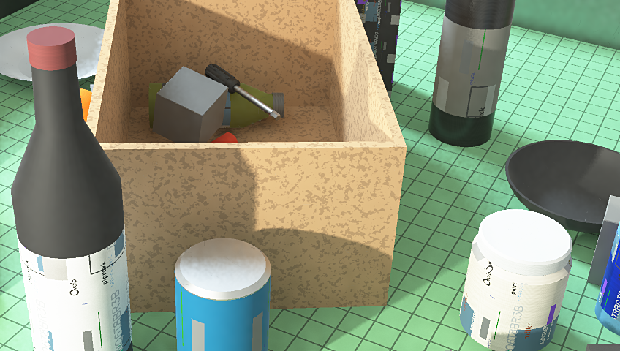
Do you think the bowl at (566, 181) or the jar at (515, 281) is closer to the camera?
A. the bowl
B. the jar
B.
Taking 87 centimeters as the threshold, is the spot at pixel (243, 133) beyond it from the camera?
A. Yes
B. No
A.
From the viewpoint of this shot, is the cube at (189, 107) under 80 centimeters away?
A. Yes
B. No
B.
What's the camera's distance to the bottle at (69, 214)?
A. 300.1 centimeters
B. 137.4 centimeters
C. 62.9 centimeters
C.
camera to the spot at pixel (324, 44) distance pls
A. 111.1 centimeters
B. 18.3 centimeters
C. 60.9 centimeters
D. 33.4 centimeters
A.
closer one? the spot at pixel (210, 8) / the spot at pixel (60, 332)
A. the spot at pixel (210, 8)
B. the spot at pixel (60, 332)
B.
